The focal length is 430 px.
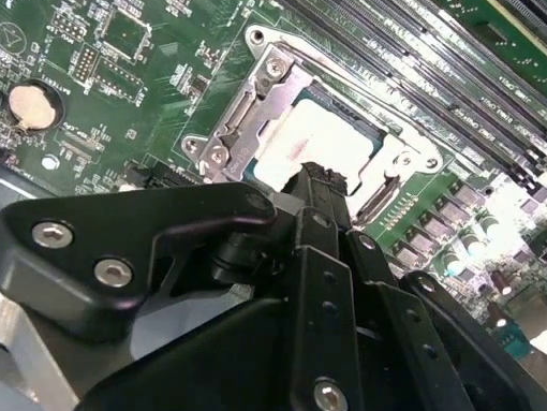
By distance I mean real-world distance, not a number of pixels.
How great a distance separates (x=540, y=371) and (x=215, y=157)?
0.651ft

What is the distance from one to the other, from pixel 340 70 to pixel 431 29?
0.038 m

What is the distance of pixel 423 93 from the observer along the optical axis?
0.176 meters

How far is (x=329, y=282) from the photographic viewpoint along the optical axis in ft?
0.295

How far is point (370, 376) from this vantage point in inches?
3.11

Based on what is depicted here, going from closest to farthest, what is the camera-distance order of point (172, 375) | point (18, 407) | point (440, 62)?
point (172, 375) → point (440, 62) → point (18, 407)

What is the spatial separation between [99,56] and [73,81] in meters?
0.017

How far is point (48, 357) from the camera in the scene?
64 millimetres

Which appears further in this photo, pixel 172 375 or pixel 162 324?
pixel 162 324

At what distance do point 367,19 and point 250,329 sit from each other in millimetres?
135

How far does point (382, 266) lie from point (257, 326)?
0.050 metres

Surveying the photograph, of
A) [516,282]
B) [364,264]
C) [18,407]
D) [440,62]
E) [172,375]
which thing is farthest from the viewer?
[18,407]

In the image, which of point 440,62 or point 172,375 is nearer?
point 172,375

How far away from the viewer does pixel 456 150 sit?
0.615 ft

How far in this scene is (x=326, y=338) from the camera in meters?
0.073

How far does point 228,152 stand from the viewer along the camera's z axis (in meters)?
0.191

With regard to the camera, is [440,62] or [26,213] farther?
[440,62]

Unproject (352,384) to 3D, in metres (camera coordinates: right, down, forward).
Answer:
(0.012, 0.028, 0.066)

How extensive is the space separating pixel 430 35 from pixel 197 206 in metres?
0.123

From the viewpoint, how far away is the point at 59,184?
0.693ft

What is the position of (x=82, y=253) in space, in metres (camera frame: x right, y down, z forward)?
(-0.031, 0.008, 0.070)

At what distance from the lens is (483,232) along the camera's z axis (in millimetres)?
205

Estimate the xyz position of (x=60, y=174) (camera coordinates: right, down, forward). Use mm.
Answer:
(-103, -15, 208)
